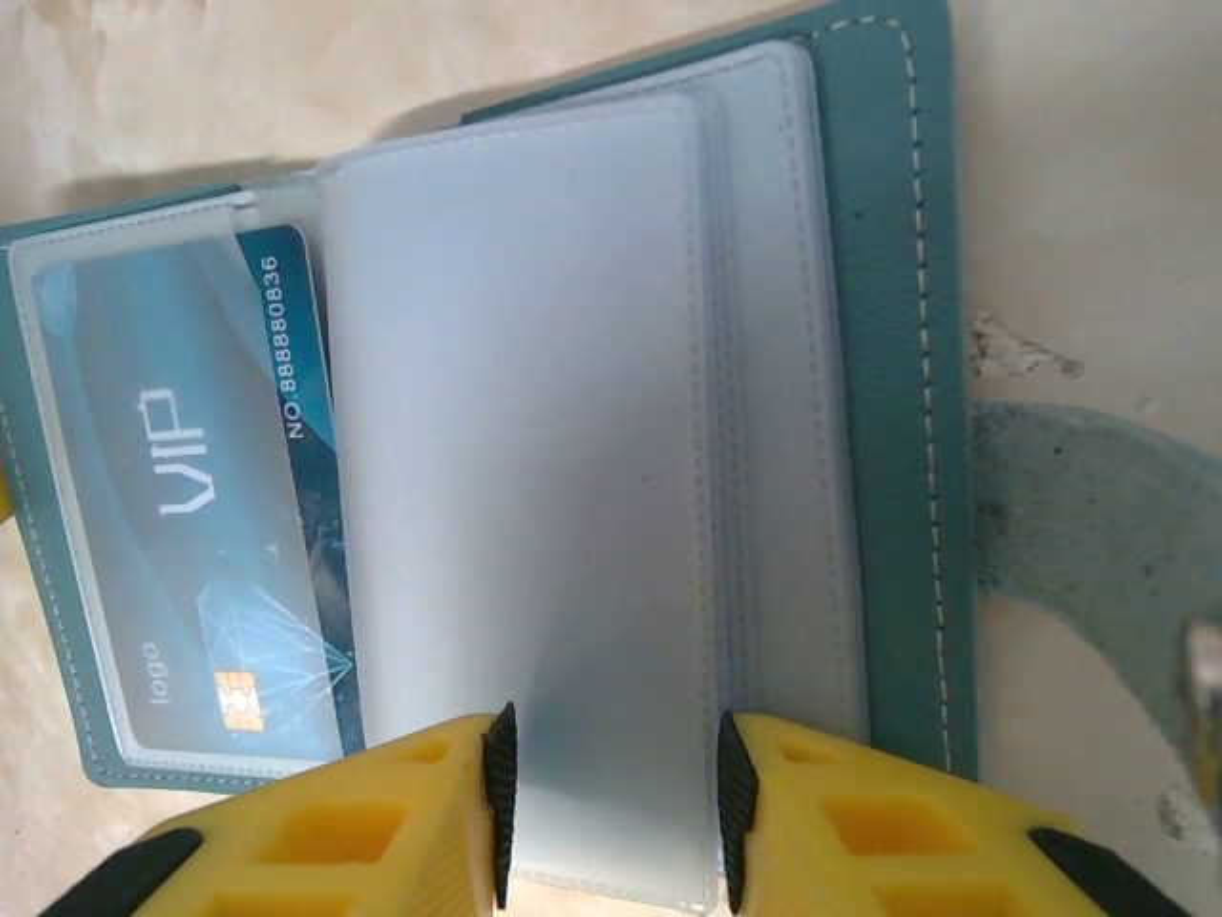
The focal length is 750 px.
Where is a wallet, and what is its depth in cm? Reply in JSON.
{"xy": [625, 333], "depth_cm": 8.4}
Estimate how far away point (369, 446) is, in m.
0.100
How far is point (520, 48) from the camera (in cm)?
9.8
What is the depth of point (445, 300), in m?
0.092
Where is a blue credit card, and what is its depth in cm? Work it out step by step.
Location: (184, 348)
Opposite edges: (166, 246), (251, 755)
Size in the image = √((251 - 166)² + (755 - 246)²) = 516 px
Physical size ≈ 8.4 cm
Distance = focal length × physical size / size in the image = 750 × 8.4 / 516 = 12.2 cm
